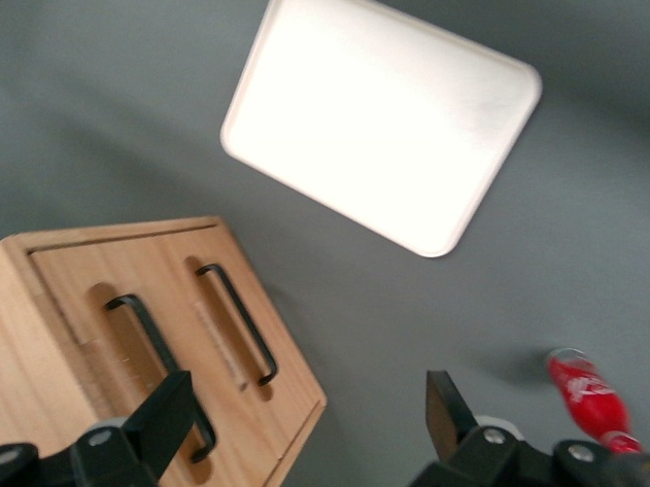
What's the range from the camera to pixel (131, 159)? ~674 millimetres
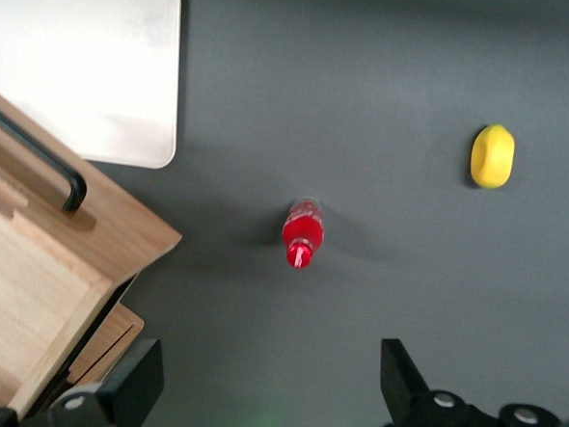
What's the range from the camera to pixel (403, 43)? ~512 millimetres
